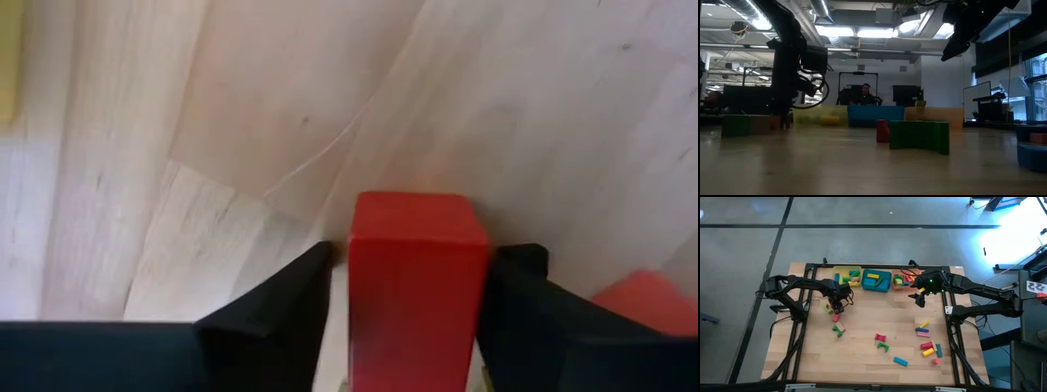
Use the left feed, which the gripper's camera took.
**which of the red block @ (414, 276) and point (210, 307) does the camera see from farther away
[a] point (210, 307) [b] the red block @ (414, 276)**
a

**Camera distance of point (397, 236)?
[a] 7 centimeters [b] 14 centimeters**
a

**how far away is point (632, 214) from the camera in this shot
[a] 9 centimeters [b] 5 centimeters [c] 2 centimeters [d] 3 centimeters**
a

